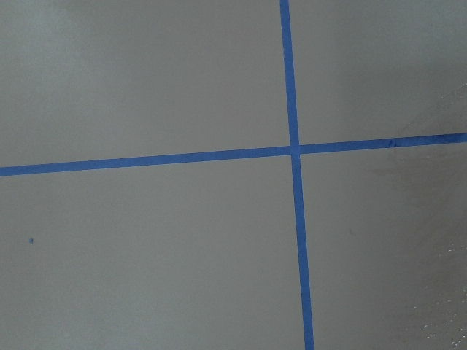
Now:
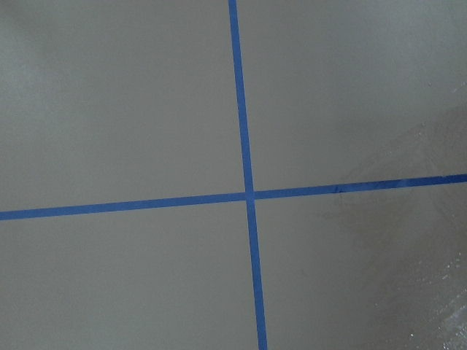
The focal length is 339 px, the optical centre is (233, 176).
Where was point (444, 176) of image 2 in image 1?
out of view
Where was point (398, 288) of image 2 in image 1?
[454, 250]
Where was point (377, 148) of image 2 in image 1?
[438, 98]
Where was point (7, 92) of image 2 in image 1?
[35, 37]
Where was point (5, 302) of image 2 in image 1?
[43, 257]
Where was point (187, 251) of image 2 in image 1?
[227, 207]
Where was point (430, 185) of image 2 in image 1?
out of view
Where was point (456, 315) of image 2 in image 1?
out of view
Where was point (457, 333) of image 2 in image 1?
out of view
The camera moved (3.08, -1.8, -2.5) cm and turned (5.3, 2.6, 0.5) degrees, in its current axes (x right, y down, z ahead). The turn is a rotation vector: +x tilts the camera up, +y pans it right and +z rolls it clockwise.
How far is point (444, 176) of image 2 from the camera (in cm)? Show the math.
Same point in image 1: out of view, so can't triangulate
Estimated depth ~ 40.2 cm
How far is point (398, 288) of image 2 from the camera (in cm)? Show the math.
Same point in image 1: (454, 250)
Lens distortion: small
Corrected for the turn = (454, 250) rotated by (-5.3, -2.6, -0.5) degrees = (438, 279)
Parallax in x = 438 - 398 = 40 px
Pixels from centre = 438 - 233 = 205 px
Depth = (focal length * move right - pixels from centre * move ahead) / parallax = (339 * 3.08 - 205 * (-2.5)) / 40 = (1044.12 - (-512.5)) / 40 = 1556.62 / 40 = 38.9 cm
